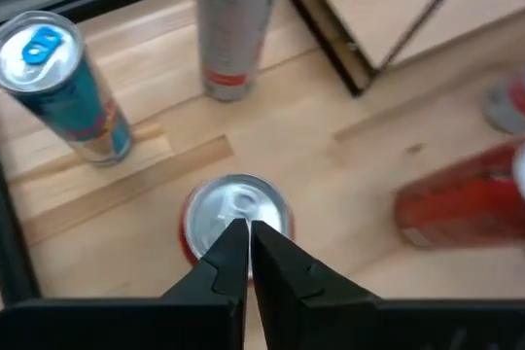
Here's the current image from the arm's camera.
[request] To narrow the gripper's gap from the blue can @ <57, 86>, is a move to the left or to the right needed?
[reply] left
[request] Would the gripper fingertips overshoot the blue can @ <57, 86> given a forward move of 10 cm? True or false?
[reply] true
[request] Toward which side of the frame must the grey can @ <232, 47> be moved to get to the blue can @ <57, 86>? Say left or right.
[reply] left
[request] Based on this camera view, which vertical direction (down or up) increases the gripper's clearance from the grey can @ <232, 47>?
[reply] down
